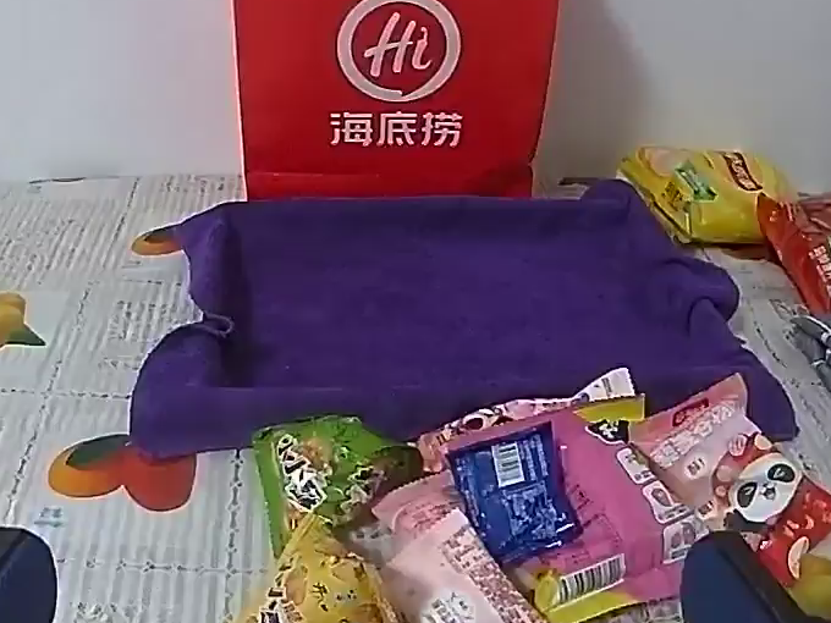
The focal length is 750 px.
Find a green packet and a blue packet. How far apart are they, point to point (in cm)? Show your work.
Green packet: at (323, 468), depth ≈ 35.2 cm
Blue packet: at (506, 479), depth ≈ 33.9 cm
Offset in the image plane ≈ 8.5 cm
Depth offset = 35.2 - 33.9 = 1.3 cm
Straight-line distance = √(offset in the image plane² + depth offset²) = √(8.5² + 1.3²) = 8.6 cm
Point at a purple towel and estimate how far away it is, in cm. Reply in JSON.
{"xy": [405, 314], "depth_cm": 49.9}
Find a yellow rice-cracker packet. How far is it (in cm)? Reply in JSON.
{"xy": [703, 198], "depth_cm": 56.8}
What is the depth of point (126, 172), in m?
0.663
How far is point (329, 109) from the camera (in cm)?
52.3
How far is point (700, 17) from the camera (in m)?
0.607
